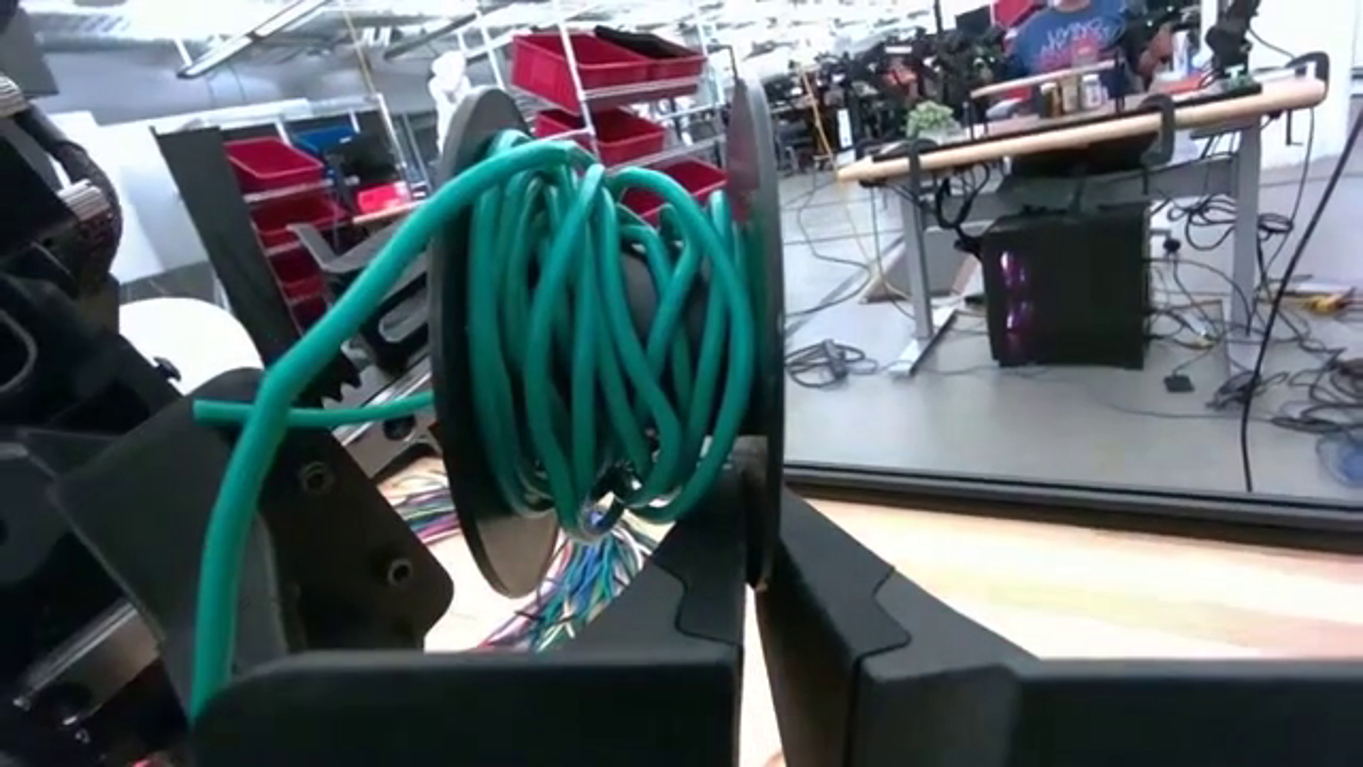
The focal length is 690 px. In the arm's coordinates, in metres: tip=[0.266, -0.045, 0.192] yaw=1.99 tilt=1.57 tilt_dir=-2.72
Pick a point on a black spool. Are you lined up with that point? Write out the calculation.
Black spool: at (733, 235)
Where the gripper would land if lowered vertically: (751, 504)
Gap right in the image ≈ 0.009 m, ignoring height (the point only appears left of the landing spot because of the viewpoint)
Gap up in the image ≈ -0.002 m
Image right, in the arm's axes = (cos(yaw), sin(yaw)) = (cos(1.99), sin(1.99)) = (-0.407, 0.913)
Image up, in the arm's axes = (-sin(yaw), cos(yaw)) = (-0.913, -0.407)
Move = gap right · image right + gap up · image up = 0.009 · (-0.407, 0.913) + (-0.002) · (-0.913, -0.407) = (-0.002, 0.009) m
Target = tip + move = (0.266, -0.045) + (-0.002, 0.009) = (0.264, -0.036) m
Distance to move = √((-0.002)² + 0.009²) = 0.009 m
Lined up (within 0.02 m)? 0.009 < 0.02, so yes
